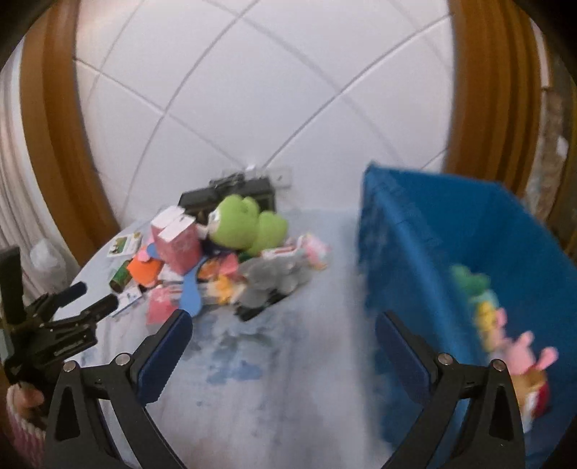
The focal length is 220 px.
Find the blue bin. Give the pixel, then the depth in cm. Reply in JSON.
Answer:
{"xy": [450, 252], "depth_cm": 51.2}

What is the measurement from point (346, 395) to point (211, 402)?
0.261 metres

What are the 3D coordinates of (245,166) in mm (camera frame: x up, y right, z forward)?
(281, -136, 747)

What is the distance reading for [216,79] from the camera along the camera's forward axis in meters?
0.544

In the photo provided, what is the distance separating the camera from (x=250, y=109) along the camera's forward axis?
61.7 cm

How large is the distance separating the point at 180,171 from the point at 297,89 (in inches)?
20.42

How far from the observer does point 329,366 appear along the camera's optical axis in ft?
1.295

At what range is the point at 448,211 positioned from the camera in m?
0.441

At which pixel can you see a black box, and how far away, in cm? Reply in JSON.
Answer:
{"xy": [257, 188], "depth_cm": 61.2}

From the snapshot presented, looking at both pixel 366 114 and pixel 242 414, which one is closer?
pixel 242 414

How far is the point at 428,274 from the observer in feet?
0.627

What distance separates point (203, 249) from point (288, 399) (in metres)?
0.407

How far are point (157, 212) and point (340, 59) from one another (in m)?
0.934

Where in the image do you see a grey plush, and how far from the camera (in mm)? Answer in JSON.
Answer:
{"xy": [267, 277], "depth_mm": 492}

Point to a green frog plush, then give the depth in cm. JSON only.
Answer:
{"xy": [245, 224], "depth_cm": 52.5}

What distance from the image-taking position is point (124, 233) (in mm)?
812

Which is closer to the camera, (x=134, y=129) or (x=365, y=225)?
(x=365, y=225)

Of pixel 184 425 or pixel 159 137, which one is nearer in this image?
pixel 184 425

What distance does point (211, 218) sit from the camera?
0.508m

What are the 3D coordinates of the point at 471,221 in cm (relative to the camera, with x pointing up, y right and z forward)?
(6.8, 51.4, 44.9)

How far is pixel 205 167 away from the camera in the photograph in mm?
746
